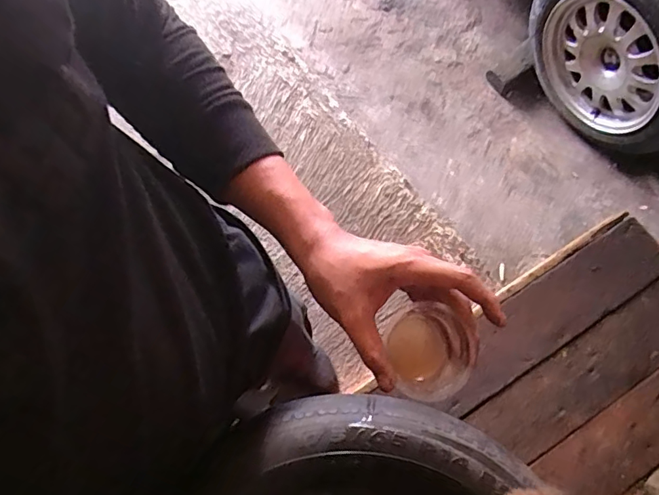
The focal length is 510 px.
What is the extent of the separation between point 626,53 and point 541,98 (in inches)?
12.84

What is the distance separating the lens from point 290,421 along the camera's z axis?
50.7 cm

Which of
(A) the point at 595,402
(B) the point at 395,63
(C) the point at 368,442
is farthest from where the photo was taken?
(B) the point at 395,63

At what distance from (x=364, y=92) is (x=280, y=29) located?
1.112ft

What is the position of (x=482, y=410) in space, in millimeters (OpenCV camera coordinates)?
(207, 220, 659)

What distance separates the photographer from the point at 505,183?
5.067 feet

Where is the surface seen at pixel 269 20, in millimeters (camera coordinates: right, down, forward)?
(-180, -697, 1622)

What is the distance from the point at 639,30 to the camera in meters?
1.165

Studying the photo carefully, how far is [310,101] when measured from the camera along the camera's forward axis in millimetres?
1528

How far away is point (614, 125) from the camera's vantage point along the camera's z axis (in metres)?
1.399

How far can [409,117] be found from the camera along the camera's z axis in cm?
162.5

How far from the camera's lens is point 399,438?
1.595ft

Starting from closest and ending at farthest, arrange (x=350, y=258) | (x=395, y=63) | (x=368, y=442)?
(x=350, y=258)
(x=368, y=442)
(x=395, y=63)

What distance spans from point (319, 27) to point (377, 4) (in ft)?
0.792

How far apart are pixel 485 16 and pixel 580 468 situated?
160.1cm

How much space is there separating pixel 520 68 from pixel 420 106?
343 mm

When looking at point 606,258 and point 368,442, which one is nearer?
point 368,442

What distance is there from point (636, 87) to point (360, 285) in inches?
50.43

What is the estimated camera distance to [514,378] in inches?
26.15

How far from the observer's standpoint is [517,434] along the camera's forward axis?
0.643 m

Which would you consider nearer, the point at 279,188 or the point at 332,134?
the point at 279,188

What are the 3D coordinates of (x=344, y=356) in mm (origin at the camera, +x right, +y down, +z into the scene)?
(42, 289, 1331)

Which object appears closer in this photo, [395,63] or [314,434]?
[314,434]
